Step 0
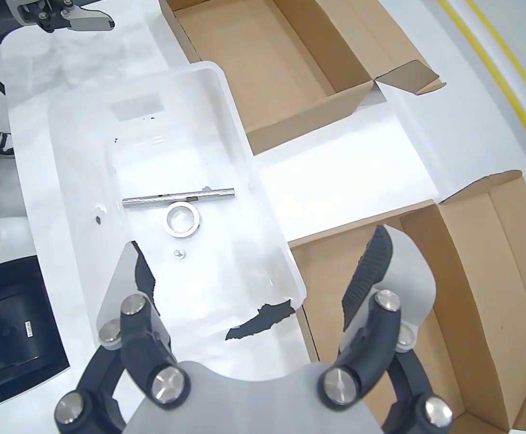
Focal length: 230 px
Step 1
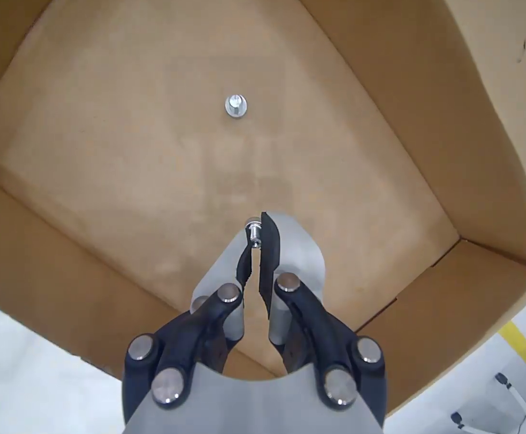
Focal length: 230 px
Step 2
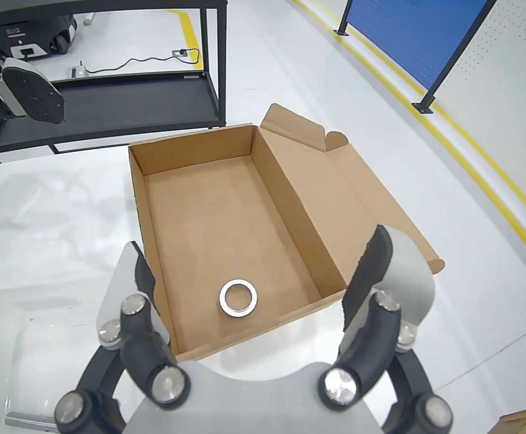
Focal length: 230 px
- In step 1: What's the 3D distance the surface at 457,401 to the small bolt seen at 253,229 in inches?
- 83.6in
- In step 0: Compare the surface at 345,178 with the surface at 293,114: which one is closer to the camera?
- The surface at 293,114
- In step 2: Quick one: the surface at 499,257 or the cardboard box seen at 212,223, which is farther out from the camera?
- The surface at 499,257
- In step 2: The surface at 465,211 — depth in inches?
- 45.4in
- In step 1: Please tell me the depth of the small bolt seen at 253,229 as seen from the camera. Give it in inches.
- 4.8in
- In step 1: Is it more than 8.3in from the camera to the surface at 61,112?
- No
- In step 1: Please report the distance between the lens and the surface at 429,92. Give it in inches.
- 4.4in
